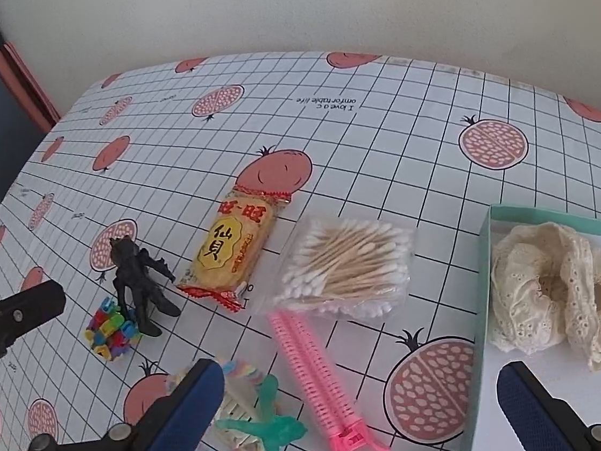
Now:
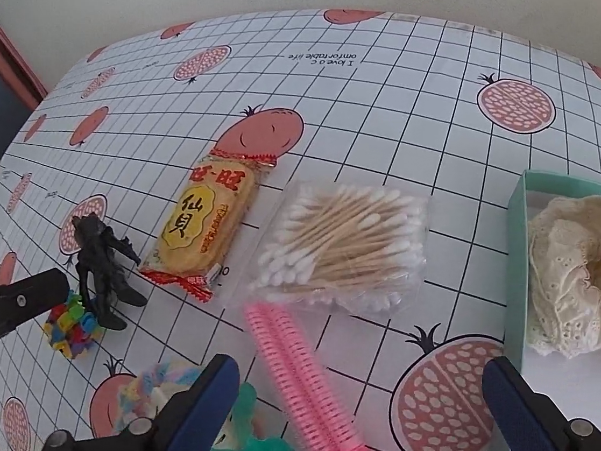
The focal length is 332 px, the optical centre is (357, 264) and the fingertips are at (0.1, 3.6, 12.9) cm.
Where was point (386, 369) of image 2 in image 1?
[380, 363]
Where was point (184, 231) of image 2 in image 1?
[217, 254]
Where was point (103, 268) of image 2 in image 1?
[141, 284]
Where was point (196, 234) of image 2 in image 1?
[227, 257]
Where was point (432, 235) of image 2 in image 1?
[417, 258]
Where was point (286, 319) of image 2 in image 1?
[302, 324]
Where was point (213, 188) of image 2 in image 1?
[240, 220]
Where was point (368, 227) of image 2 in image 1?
[365, 253]
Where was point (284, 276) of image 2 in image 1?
[302, 291]
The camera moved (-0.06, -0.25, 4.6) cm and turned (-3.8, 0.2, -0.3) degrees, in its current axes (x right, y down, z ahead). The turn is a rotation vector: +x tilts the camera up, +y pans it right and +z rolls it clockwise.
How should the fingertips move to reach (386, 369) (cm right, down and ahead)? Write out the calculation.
In image 1: (380, 363)
Lens distortion: small
With the camera's turn undone = (380, 363) rotated by (3.8, -0.2, 0.3) degrees = (378, 340)
Parallax in y = 340 − 369 = -29 px
Pixels from centre = 340 − 264 = 76 px
Depth = (focal length × move down − pixels from centre × move ahead) / parallax = (332 × (-0.25) − 76 × 4.6) / (-29) = (-83 − 349.6) / (-29) = -432.6 / (-29) = 14.9 cm
Right of the camera ≈ 1.3 cm
Down from the camera ≈ 4.9 cm
From the fingertips = (right, down, depth) − fingertips = (1.3, 4.9, 14.9) − (0.1, 3.6, 12.9) = (1.2, 1.3, 2.0) cm
Would closing now pinch that exact spot? no
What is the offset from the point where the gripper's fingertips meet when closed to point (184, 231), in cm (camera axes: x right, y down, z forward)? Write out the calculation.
In image 1: (217, 254)
Lens distortion: too large to triangulate
Depth ≈ 16.3 cm
Right of the camera ≈ -9.4 cm
Down from the camera ≈ -1.8 cm
From the fingertips = (right, down, depth) − fingertips = (-9.4, -1.8, 16.3) − (0.1, 3.6, 12.9) = (-9.5, -5.4, 3.4) cm
Would closing now pinch that exact spot? no
